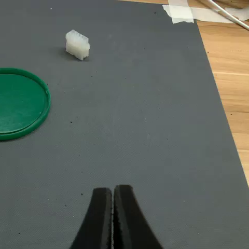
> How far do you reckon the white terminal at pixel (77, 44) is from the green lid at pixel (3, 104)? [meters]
0.105 m
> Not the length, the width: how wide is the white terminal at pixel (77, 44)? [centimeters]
3.0 cm
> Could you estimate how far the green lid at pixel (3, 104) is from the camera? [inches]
11.9 in
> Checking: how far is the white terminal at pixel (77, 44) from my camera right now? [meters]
0.344 m
